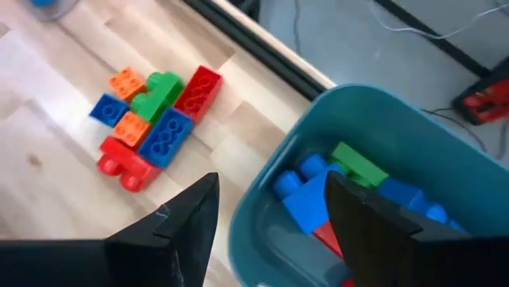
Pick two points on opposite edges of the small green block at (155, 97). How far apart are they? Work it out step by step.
Actual size ≈ 6.1 cm
Edges: (142, 117), (172, 73)
Apparent size = sqrt((172 - 142)^2 + (117 - 73)^2) = 53 px
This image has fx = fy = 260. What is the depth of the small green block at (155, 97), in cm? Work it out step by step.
Distance = focal length * actual size / apparent size = 260 * 6.1 / 53 = 29.9 cm
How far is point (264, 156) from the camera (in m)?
0.314
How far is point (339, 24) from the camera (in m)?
1.337
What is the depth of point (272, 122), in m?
0.324
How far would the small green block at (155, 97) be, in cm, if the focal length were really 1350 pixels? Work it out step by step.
Distance = focal length * actual size / apparent size = 1350 * 6.1 / 53 = 155.4 cm
